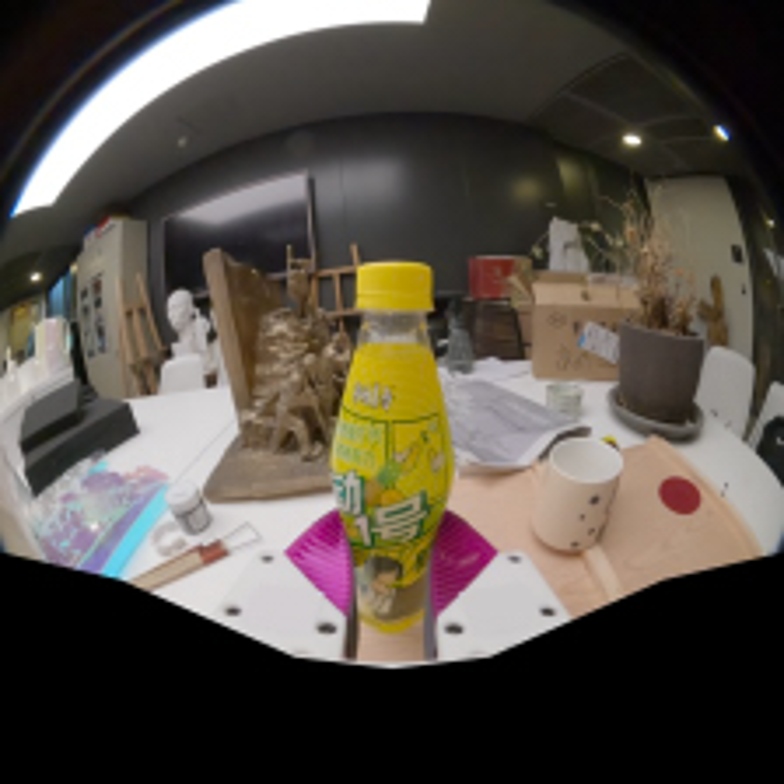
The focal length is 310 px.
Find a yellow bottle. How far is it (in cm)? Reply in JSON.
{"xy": [393, 460], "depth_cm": 10.1}
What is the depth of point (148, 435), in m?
0.680
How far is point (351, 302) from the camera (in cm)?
235.2
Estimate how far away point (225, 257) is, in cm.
44.7
